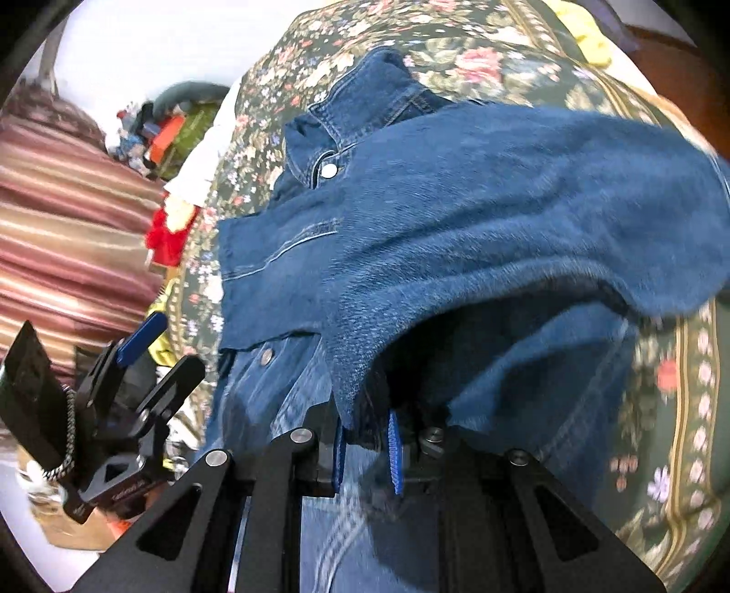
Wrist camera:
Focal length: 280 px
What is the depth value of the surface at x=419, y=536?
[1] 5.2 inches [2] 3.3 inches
2
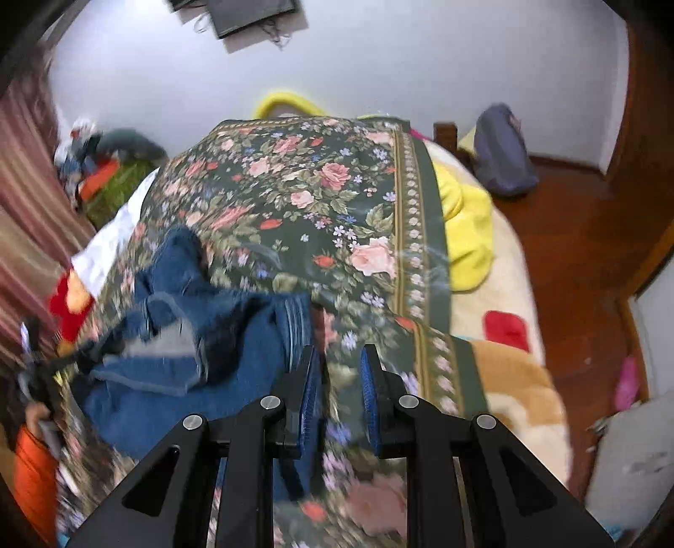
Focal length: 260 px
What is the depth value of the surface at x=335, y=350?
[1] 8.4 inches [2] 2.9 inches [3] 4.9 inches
1
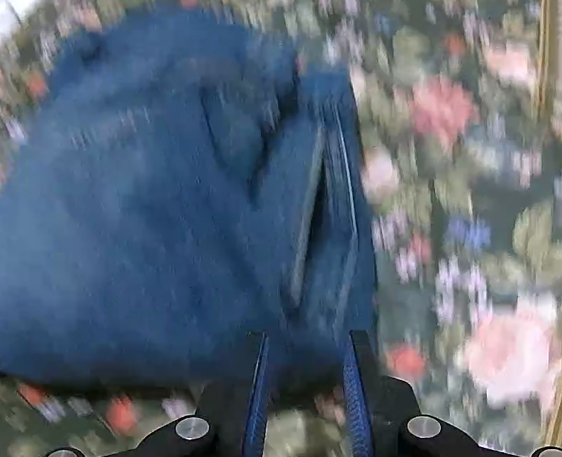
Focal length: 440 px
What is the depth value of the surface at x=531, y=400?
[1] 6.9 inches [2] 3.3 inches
1
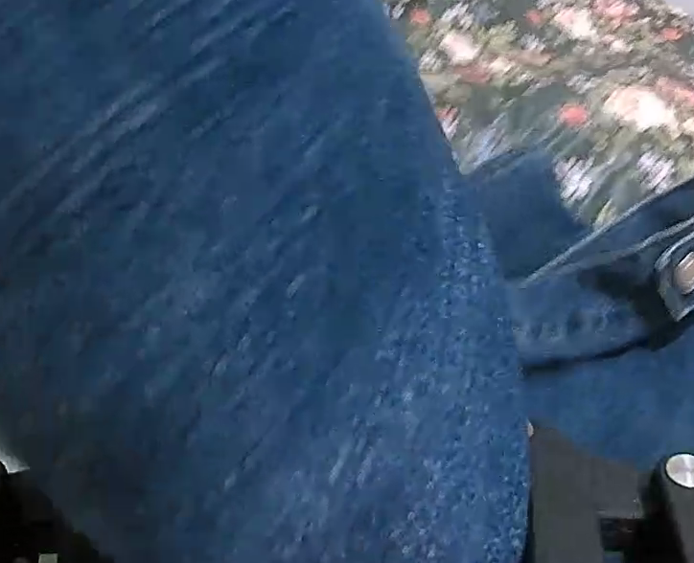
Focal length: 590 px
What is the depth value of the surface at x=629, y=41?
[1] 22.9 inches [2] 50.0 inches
1
